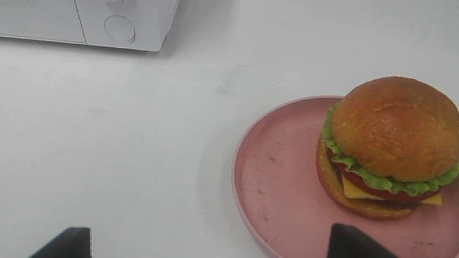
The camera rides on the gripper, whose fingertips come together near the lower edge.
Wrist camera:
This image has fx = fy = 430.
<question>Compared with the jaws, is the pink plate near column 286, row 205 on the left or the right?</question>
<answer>Right.</answer>
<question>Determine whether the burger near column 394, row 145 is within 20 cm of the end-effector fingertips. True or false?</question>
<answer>False.</answer>
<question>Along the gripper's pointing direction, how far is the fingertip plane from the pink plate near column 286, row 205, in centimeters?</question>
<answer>25.3 cm.</answer>
